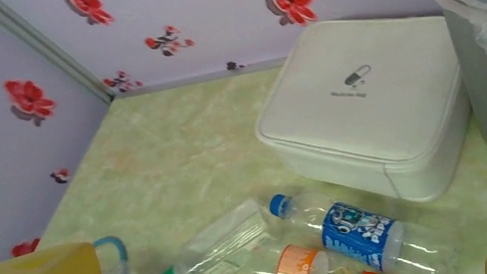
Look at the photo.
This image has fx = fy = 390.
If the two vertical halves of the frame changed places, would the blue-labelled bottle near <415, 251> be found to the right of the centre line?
no

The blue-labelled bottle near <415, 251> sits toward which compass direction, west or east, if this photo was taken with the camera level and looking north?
east

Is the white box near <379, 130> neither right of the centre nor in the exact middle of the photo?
no

